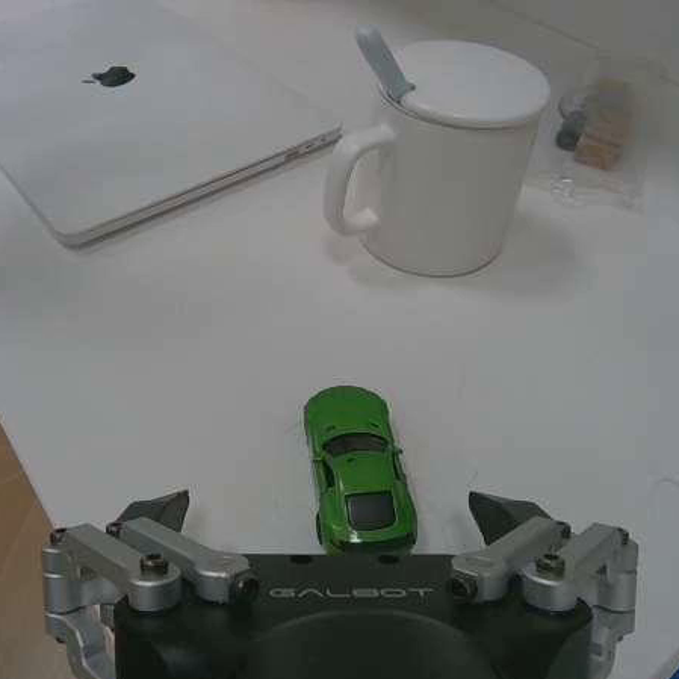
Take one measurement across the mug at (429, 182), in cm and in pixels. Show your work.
Real size ≈ 12.5 cm
Opposite edges: (411, 273), (458, 40)
Size in the image = √((458 - 411)² + (273 - 40)²) = 238 px
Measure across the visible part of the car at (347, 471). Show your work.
Real size ≈ 3.6 cm
Opposite edges: (316, 476), (402, 465)
Size in the image = √((402 - 316)² + (476 - 465)²) = 87 px
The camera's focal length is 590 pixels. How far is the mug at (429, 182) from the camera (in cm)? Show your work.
Distance from the camera = focal length × real size / size in the image = 590 × 12.5 / 238 = 31.0 cm
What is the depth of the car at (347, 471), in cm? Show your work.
Distance from the camera = focal length × real size / size in the image = 590 × 3.6 / 87 = 24.4 cm
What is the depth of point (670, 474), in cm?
26.3
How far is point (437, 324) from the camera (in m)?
0.316
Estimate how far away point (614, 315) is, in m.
0.325
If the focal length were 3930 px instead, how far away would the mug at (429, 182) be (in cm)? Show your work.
Distance from the camera = focal length × real size / size in the image = 3930 × 12.5 / 238 = 206.4 cm
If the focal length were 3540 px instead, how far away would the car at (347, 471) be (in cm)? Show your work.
Distance from the camera = focal length × real size / size in the image = 3540 × 3.6 / 87 = 146.5 cm
